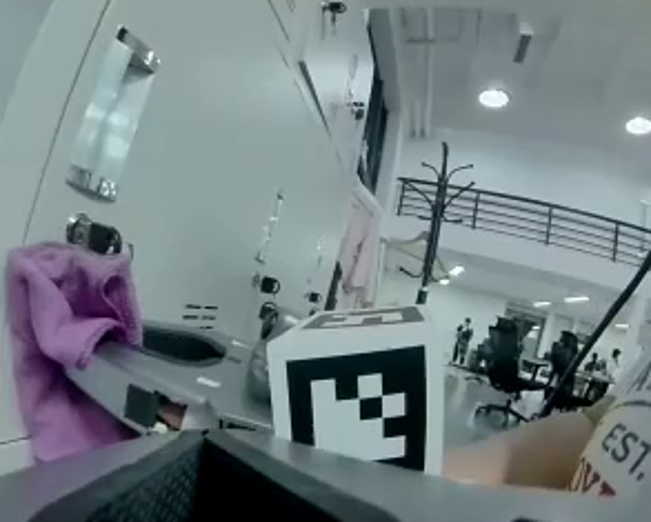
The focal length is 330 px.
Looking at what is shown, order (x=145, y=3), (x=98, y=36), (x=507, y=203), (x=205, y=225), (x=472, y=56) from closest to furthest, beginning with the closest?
(x=98, y=36) < (x=145, y=3) < (x=205, y=225) < (x=472, y=56) < (x=507, y=203)

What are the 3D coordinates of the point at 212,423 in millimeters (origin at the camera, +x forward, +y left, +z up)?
(130, 45, -71)

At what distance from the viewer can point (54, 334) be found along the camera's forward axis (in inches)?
4.73

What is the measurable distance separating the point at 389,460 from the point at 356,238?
1744mm

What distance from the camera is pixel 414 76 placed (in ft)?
18.72

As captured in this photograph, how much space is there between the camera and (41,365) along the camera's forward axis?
13.4cm

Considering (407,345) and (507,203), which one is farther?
(507,203)

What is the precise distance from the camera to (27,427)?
0.442 ft

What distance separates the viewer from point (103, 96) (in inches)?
6.23

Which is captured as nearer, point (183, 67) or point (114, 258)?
point (114, 258)

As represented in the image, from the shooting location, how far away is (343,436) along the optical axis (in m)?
0.12

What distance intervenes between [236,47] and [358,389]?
0.32 meters

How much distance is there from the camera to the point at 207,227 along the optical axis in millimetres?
306

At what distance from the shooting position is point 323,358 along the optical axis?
0.12m

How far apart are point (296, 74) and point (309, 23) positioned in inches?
3.94

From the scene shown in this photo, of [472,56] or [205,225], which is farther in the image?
[472,56]

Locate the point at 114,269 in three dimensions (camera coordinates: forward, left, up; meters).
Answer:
(0.146, 0.105, -0.004)

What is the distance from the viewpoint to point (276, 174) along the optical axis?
448mm

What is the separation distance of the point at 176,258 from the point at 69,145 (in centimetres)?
13.9

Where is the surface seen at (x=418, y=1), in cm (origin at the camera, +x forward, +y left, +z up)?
(162.1, -58.6, 135.3)

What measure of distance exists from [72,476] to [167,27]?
0.27 meters

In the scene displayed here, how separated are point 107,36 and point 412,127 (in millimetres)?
7764

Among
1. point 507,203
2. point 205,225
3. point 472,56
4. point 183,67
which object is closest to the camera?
point 183,67
